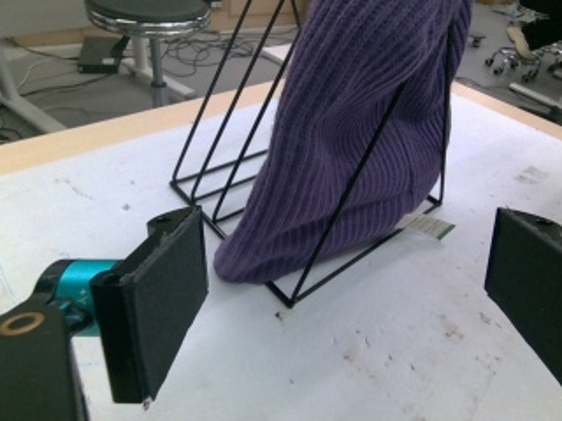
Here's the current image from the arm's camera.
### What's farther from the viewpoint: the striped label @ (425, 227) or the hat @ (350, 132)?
striped label

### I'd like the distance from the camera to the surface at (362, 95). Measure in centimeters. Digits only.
17.7

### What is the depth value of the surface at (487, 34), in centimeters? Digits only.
329.5

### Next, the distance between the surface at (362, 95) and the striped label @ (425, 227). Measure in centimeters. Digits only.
18.7

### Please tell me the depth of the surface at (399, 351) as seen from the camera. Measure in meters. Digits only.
0.235

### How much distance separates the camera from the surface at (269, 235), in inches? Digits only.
8.7

